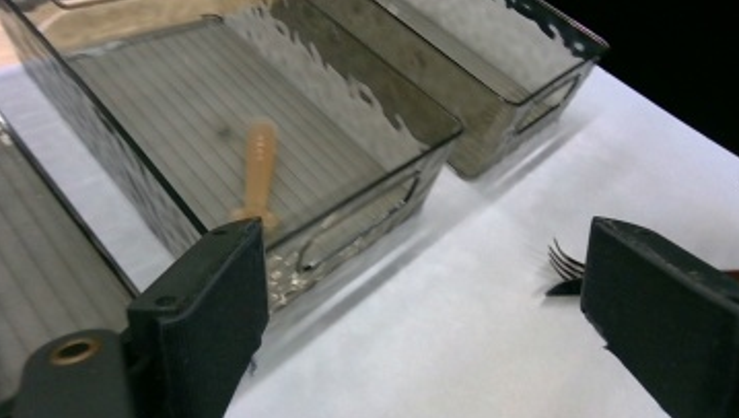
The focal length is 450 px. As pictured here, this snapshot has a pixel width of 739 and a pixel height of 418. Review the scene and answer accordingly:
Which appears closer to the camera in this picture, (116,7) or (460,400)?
(460,400)

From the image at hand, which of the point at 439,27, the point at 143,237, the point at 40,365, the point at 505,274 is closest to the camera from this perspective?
the point at 40,365

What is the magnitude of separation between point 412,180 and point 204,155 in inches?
5.53

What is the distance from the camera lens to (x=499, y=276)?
287mm

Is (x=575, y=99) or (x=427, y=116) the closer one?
(x=427, y=116)

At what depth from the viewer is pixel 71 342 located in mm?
65

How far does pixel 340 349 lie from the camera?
238mm

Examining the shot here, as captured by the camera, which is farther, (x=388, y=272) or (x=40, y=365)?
(x=388, y=272)

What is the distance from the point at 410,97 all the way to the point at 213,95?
153mm

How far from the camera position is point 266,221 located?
0.27 meters

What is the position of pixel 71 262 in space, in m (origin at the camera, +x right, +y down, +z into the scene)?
(-0.154, 0.028, 0.235)

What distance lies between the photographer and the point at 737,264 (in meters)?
0.34

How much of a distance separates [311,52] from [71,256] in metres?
0.20

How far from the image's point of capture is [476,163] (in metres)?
0.32

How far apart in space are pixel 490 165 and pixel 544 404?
0.17m

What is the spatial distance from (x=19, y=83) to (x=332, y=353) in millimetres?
274

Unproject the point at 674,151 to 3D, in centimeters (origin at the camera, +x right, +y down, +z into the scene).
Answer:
(29.6, -5.6, 41.7)

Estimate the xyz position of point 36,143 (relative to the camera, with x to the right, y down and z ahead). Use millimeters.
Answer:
(-202, -40, 278)

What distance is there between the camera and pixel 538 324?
0.889ft

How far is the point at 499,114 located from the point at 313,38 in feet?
0.45

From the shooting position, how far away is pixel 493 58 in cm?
43.4

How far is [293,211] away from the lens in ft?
0.93

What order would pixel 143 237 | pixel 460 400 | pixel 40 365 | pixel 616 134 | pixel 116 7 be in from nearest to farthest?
pixel 40 365 → pixel 460 400 → pixel 143 237 → pixel 116 7 → pixel 616 134
